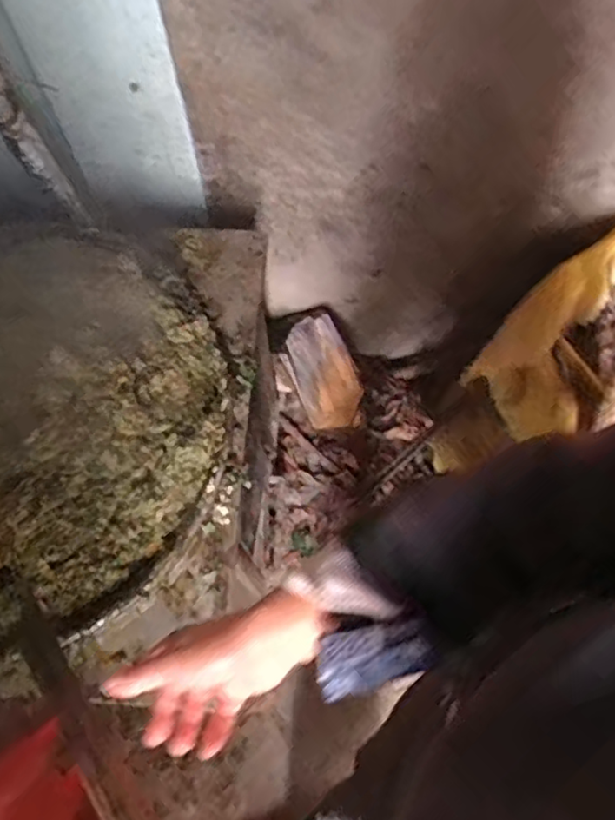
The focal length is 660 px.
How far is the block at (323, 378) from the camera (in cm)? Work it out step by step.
Edges: (305, 316), (343, 428)
Real span ≈ 23.8 cm
Apparent span = √((343 - 305)² + (428 - 316)²) = 118 px
Distance from the camera = focal length × real span / apparent span = 660 × 23.8 / 118 = 133.1 cm
